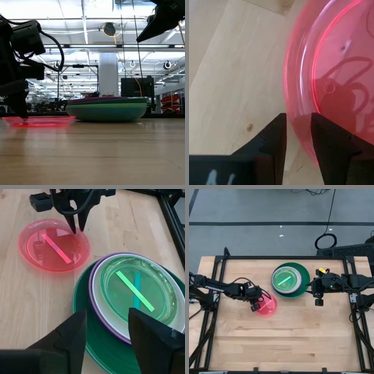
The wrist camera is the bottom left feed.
For the fingertips to meet the pink plate located at [54, 244], what sideways, vertical and forward/back shift is required?
Left 9 cm, then up 1 cm, then forward 30 cm.
Compute the distance along the gripper's forward axis from the finger tips to the lime plate located at [137, 289].
20 cm.
The lime plate located at [137, 289] is to the right of the end effector, true? Answer yes or no.
Yes.
